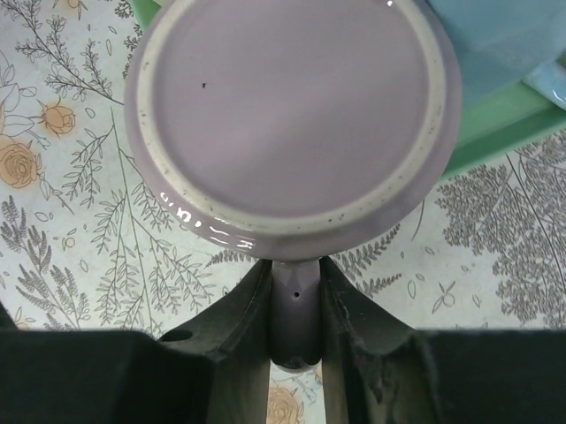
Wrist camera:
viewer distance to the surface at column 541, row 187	19.6 centimetres.
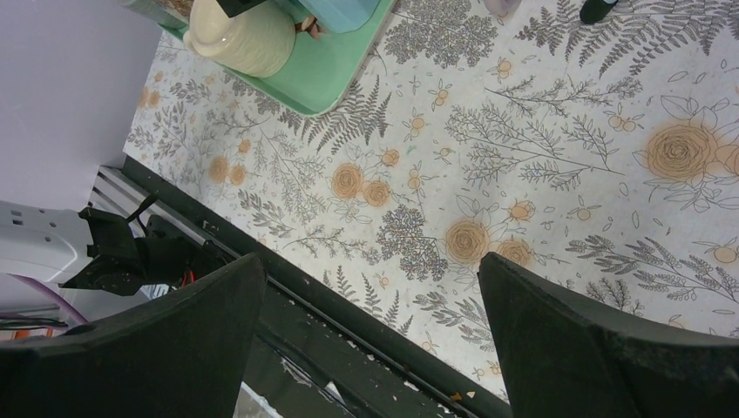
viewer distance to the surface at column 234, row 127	51.4 centimetres.
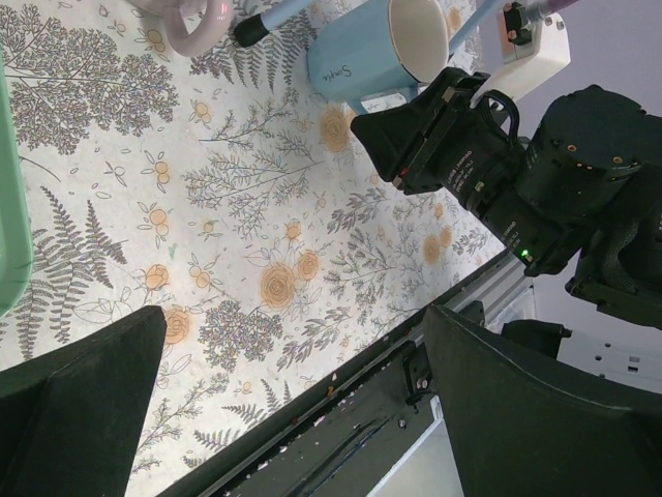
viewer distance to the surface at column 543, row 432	8.0 centimetres.
